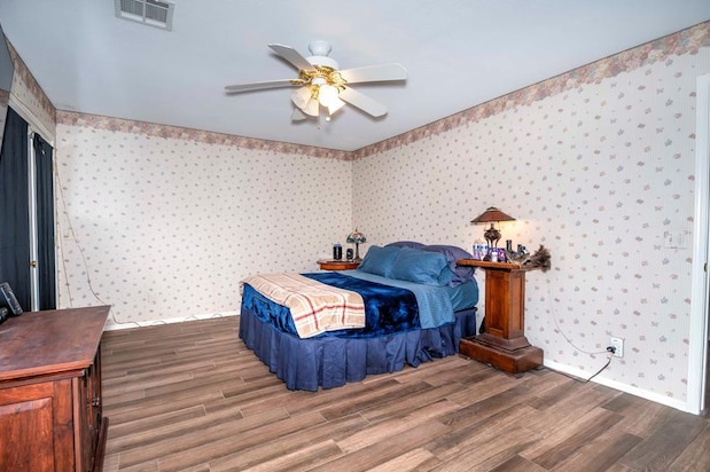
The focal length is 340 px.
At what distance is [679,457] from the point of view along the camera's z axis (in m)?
1.87

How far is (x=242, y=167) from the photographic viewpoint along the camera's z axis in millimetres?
4954

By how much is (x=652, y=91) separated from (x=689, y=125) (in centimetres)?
37

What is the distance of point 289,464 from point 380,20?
270 centimetres

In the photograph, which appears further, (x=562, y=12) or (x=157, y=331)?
(x=157, y=331)

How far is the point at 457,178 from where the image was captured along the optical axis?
4.03m

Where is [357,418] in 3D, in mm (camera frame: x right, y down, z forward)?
(14, 1203, 2240)

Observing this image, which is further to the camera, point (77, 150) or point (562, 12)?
point (77, 150)

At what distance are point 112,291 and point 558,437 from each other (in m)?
4.69

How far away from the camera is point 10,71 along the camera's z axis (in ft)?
7.09

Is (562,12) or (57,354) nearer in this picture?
(57,354)

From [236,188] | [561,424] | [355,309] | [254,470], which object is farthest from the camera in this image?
[236,188]

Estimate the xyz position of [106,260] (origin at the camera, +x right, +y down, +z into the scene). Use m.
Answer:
(-3.01, 0.30, 4.12)

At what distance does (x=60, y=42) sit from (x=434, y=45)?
9.00 ft

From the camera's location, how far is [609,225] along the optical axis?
108 inches

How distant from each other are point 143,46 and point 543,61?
311 centimetres

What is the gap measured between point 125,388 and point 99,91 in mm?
2800

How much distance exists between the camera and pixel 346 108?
383 centimetres

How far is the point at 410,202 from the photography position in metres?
4.73

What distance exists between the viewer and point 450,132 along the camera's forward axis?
4113 mm

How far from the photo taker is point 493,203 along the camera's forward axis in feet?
11.8

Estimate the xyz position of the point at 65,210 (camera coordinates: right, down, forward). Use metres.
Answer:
(-3.32, -0.30, 3.91)

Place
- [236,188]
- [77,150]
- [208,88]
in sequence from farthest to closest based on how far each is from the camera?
[236,188], [77,150], [208,88]
